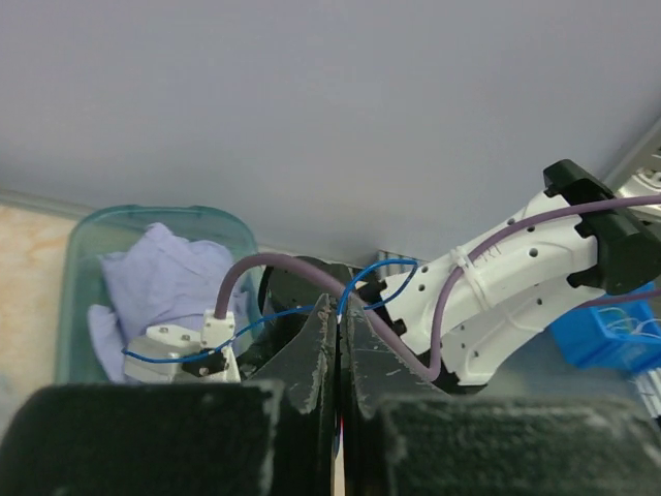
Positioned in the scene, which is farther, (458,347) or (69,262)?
(69,262)

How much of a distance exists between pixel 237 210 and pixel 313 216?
0.450 ft

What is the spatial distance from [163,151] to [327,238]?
32.3 centimetres

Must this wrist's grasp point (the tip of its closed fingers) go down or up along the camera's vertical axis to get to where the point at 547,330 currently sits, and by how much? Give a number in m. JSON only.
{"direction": "down", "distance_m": 0.141}

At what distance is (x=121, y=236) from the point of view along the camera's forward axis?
0.655 meters

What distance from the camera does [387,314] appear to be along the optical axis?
40.3 centimetres

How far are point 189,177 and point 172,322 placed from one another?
295 millimetres

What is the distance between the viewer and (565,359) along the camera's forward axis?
821 mm

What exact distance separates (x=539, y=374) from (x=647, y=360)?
0.215m

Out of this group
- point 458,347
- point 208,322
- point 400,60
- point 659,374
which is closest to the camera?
point 208,322

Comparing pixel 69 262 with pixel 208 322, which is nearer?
pixel 208 322

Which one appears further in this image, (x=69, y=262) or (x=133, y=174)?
(x=133, y=174)

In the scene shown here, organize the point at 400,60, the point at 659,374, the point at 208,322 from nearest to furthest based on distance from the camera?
the point at 208,322 → the point at 400,60 → the point at 659,374

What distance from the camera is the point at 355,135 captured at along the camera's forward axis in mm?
695

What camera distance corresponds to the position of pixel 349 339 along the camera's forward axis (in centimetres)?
10.6

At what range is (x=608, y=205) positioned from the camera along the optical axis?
349 millimetres

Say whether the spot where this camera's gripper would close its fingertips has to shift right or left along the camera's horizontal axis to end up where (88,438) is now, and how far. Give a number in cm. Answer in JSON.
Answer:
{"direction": "left", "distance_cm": 2.0}

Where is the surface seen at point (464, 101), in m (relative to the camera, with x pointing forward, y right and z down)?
(0.649, 0.196, -0.214)

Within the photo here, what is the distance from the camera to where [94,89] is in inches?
25.45

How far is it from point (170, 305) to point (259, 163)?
0.933 ft

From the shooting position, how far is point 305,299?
0.331 metres

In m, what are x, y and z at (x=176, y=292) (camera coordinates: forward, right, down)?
(0.571, -0.197, 0.057)

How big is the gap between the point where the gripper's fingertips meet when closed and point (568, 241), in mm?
283

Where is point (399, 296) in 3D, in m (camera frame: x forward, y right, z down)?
(0.402, 0.062, 0.043)

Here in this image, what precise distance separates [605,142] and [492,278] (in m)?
0.468

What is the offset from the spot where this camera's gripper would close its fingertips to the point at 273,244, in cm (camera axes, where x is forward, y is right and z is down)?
(71.1, -11.3, -2.6)

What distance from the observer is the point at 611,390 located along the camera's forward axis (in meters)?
0.802
